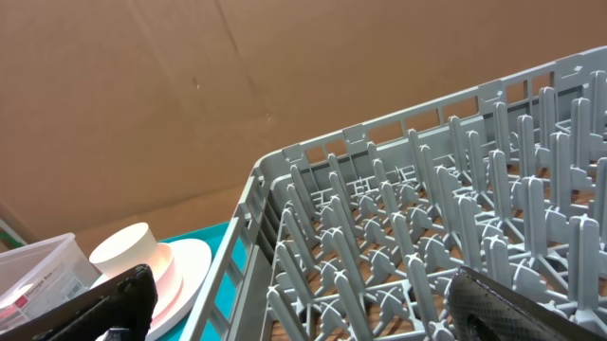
The picture puts the cup at (128, 251) at a depth of 0.368 m.
Only counting the approach direction, the pink plate at (185, 270) is forward of the fingertip plane by 0.236 m.
